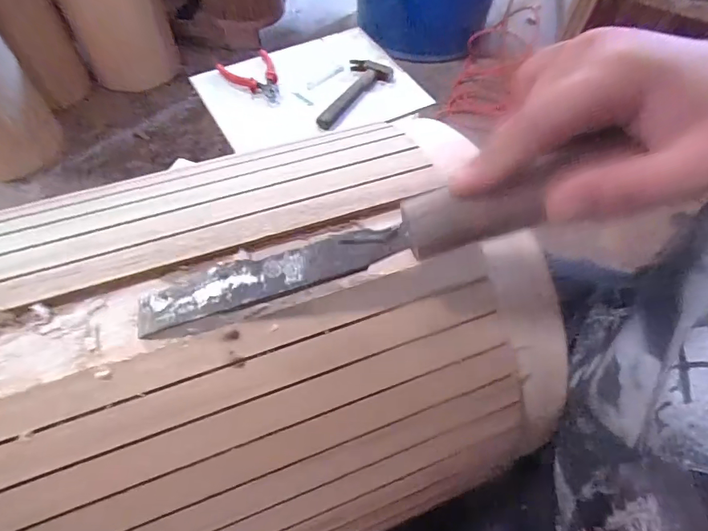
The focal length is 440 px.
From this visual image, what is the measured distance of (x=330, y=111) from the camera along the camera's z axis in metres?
0.781

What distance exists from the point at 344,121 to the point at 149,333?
647mm

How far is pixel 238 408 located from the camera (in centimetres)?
21.8

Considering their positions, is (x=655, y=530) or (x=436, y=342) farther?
(x=436, y=342)

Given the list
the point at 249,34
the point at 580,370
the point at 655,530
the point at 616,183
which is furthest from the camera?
the point at 249,34

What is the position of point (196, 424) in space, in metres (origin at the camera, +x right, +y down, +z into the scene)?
(-0.077, 0.078, 0.213)

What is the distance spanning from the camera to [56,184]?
4.483 ft

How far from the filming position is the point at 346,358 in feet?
0.757

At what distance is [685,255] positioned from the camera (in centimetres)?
22.4

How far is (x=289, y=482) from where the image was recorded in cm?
22.9

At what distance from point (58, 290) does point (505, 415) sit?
0.257 m

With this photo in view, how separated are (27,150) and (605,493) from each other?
159.9cm

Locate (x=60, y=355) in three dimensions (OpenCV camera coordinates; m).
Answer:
(-0.144, 0.044, 0.213)

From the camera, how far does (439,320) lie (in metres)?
0.243

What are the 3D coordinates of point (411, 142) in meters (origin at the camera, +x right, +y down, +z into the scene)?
(0.038, -0.082, 0.290)

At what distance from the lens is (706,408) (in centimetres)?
15.1

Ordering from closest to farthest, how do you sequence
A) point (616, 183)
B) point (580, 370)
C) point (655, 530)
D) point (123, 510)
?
1. point (655, 530)
2. point (616, 183)
3. point (123, 510)
4. point (580, 370)

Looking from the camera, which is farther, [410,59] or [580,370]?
[410,59]

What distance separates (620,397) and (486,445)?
0.264 ft

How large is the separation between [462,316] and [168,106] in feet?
5.261

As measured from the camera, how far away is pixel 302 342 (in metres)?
0.227

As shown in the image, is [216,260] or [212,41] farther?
[212,41]

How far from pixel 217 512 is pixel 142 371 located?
3.18 inches
